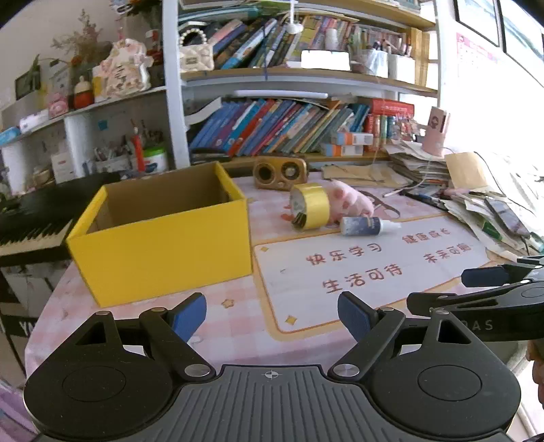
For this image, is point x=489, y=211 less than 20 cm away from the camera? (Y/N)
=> N.
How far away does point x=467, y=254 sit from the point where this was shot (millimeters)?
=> 380 mm from the camera.
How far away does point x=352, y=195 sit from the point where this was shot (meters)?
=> I'd say 0.452 m.
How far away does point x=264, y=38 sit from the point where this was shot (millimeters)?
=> It's about 610 mm away.
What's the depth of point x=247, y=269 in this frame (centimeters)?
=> 35.5 cm, roughly.
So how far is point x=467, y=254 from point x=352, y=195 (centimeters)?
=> Best guess: 25.8 cm.
